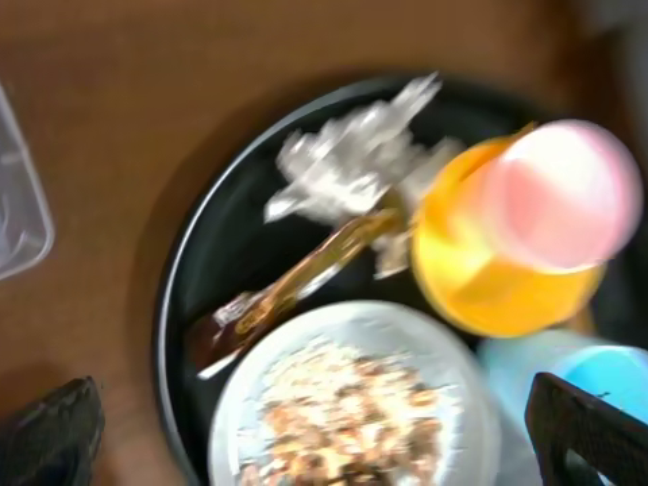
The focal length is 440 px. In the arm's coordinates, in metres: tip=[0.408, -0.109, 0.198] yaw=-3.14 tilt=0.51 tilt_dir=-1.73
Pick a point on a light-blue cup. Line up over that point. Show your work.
Light-blue cup: at (612, 370)
Going straight down, the gripper lands at: (291, 308)
Gap right in the picture ≈ 0.182 m
Gap up in the picture ≈ -0.030 m
Picture right, in the arm's axes = (cos(yaw), sin(yaw)) = (cos(-3.14), sin(-3.14)) = (-1.000, -0.002)
Picture up, in the arm's axes = (-sin(yaw), cos(yaw)) = (0.002, -1.000)
Move = gap right × picture right + gap up × picture up = 0.182 × (-1.000, -0.002) + (-0.030) × (0.002, -1.000) = (-0.182, 0.030) m
Target = tip + move = (0.408, -0.109) + (-0.182, 0.030) = (0.226, -0.079) m
Length of the move = √((-0.182)² + 0.030²) = 0.184 m
Lined up already (within 0.02 m)? 0.184 ≥ 0.02, so no
